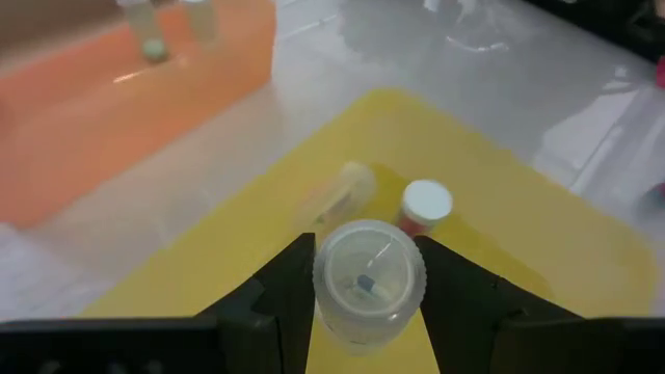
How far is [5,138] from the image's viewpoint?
0.185 meters

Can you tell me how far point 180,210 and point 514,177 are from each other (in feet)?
0.913

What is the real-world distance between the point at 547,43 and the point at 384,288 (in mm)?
458

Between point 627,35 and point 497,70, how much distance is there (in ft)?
0.588

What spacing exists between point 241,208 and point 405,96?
19.5 cm

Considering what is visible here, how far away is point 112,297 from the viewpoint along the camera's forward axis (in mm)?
219

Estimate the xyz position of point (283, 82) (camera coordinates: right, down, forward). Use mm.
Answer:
(-53, -109, 339)

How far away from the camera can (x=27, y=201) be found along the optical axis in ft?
0.709

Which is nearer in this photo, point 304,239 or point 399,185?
point 304,239

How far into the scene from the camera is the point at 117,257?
0.783 feet

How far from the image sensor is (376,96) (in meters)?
0.334

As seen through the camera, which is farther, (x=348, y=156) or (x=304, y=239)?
(x=348, y=156)

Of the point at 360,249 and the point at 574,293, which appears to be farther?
the point at 574,293

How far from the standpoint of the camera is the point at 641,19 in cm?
38.9

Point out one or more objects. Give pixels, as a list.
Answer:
- clear medicine bottle (369, 283)

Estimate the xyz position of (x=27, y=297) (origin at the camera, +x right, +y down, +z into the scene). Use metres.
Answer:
(-0.205, 0.071, 0.221)

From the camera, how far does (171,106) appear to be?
267 millimetres

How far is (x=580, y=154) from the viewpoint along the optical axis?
1.021 feet
